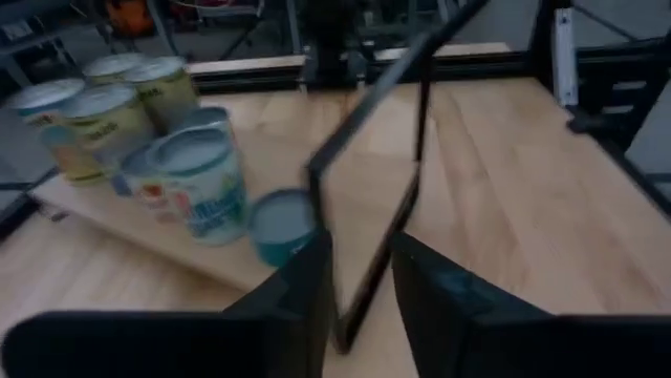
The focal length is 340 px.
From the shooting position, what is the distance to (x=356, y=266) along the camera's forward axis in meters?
0.267

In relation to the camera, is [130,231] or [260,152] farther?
[260,152]

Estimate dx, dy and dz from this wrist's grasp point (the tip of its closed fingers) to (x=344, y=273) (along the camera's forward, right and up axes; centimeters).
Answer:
(15.3, -0.5, -4.3)

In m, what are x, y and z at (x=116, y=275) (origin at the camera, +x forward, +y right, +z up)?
(0.336, -0.221, -0.083)

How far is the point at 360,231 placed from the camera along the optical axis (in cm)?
29.5

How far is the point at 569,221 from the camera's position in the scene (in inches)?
13.41

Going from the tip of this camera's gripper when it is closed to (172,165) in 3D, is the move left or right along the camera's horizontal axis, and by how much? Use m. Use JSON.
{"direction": "left", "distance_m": 0.135}

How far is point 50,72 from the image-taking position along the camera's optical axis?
3431 mm

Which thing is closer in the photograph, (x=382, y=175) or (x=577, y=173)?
(x=382, y=175)

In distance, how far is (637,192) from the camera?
0.361m

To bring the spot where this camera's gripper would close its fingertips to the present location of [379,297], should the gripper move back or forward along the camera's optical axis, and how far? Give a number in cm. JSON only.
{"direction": "forward", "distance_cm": 18.5}

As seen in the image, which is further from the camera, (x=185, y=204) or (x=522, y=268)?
(x=522, y=268)

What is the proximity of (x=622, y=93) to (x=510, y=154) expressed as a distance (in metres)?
0.336

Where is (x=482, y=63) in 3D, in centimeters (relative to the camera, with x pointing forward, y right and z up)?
(62.0, 26.6, 23.7)

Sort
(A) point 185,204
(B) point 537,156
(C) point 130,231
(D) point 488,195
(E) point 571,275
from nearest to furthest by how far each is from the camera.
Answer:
(A) point 185,204 → (E) point 571,275 → (C) point 130,231 → (D) point 488,195 → (B) point 537,156

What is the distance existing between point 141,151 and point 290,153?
153 millimetres

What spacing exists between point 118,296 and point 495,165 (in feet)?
1.424

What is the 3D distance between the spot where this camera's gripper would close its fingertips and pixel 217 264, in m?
0.210

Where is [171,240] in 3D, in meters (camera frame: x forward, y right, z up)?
(0.308, -0.152, -0.044)

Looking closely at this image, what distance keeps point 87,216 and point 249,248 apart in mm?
191

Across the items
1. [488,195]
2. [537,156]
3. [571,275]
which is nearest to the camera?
[571,275]

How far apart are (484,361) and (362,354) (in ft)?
0.741

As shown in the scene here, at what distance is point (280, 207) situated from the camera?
28.8 cm

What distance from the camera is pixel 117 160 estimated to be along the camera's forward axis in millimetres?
334

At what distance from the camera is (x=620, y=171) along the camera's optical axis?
390 millimetres

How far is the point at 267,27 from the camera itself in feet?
12.313

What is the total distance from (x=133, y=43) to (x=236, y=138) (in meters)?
4.732
